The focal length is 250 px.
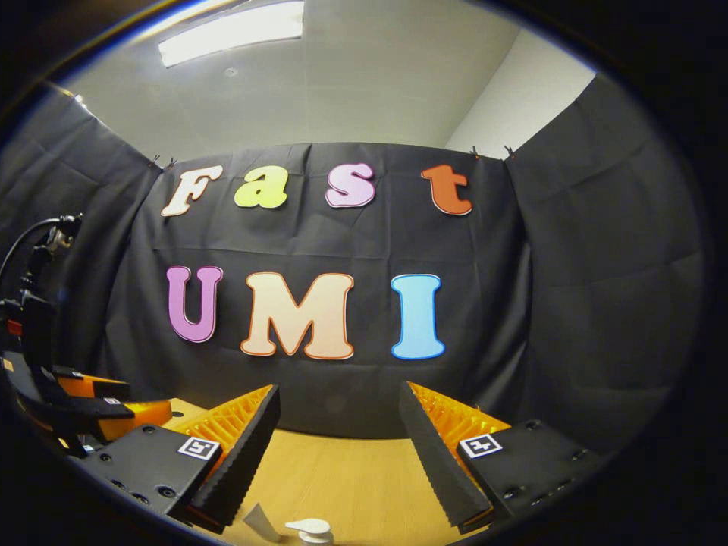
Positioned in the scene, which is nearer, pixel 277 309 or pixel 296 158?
pixel 277 309

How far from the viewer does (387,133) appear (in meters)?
2.243

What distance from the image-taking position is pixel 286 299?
778 millimetres

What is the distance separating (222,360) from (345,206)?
0.799 meters

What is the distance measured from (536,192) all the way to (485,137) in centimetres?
108.4

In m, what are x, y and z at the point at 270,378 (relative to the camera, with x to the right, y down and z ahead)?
(-0.305, 0.398, 0.698)

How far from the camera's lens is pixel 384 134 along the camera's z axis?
226.0 centimetres

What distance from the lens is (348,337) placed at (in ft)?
2.493

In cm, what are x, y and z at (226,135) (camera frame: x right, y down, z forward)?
(-154.4, -185.1, 206.2)

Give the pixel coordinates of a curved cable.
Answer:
(16, 245)

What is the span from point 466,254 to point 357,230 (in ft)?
1.387

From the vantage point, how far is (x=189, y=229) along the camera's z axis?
0.840m

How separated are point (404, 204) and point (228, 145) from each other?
2.658 metres

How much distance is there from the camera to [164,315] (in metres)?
0.714

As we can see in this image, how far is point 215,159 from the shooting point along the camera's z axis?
100.6 cm

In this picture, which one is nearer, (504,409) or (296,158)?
(504,409)

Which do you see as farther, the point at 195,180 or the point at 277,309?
the point at 195,180

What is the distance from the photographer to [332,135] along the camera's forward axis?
2281mm

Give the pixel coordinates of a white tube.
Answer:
(261,523)
